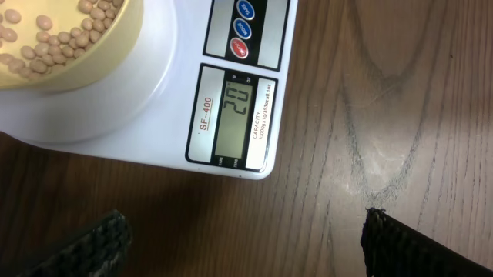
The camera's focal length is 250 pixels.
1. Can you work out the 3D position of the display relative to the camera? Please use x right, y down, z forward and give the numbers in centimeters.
(-0.9, -1.9, 17.5)
